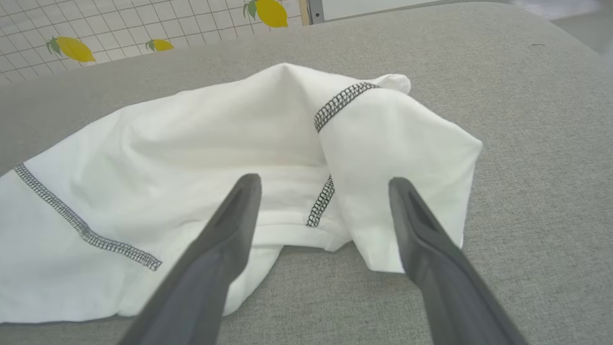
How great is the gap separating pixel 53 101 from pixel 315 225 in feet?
1.226

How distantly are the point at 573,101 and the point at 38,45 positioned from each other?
1.220 m

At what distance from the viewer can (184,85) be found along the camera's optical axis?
0.363 meters

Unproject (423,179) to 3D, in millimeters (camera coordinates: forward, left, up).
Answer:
(162, -59, -4)

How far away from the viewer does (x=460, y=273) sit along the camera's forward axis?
0.243 ft

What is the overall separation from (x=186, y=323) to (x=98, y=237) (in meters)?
0.210

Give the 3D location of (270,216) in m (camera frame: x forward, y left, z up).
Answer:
(0.219, 0.024, -0.030)

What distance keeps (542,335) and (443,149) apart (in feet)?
0.388

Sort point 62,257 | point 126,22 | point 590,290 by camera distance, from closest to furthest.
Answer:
point 590,290
point 62,257
point 126,22

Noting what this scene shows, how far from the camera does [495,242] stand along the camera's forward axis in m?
0.203

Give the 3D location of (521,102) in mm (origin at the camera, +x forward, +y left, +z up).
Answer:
(281, -193, 62)

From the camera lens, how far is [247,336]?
193 millimetres

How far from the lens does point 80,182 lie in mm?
245

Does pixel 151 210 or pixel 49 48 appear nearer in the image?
pixel 151 210

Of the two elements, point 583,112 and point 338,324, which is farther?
point 583,112

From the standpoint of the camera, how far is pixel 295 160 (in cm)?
22.6

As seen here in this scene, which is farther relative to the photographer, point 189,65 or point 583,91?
point 189,65

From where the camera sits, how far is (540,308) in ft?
0.593

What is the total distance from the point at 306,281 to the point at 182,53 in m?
0.361

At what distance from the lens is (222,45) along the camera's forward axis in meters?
0.428

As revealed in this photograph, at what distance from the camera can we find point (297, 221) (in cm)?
21.6

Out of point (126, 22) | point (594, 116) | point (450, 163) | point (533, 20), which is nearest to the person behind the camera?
point (450, 163)

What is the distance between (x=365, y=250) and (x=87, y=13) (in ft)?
3.382
